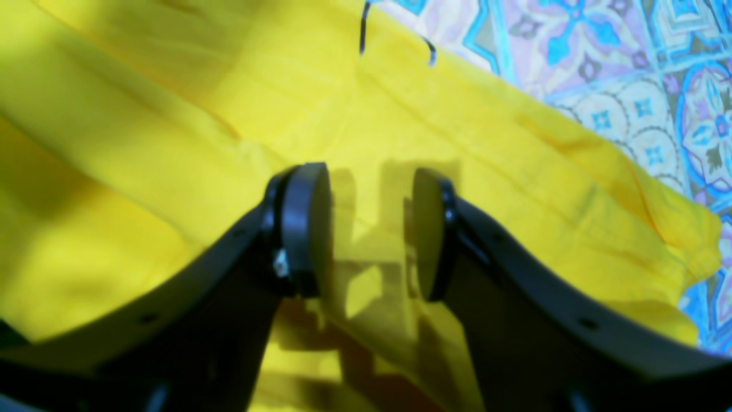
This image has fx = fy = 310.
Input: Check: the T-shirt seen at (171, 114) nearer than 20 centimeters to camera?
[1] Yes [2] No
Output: [1]
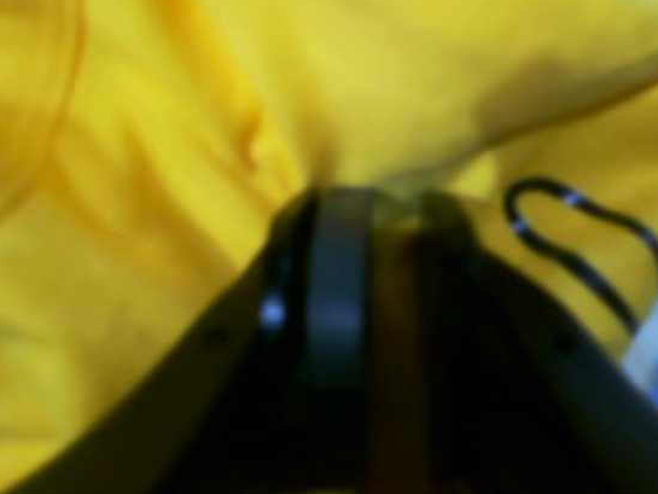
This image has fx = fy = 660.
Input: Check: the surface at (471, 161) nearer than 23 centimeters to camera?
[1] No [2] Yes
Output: [2]
